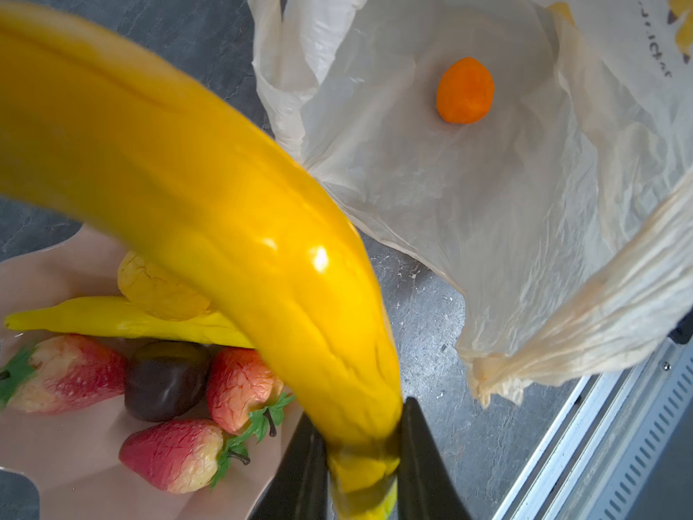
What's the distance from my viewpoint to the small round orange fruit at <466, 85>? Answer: 29.3 centimetres
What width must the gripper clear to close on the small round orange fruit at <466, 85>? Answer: 5.7 centimetres
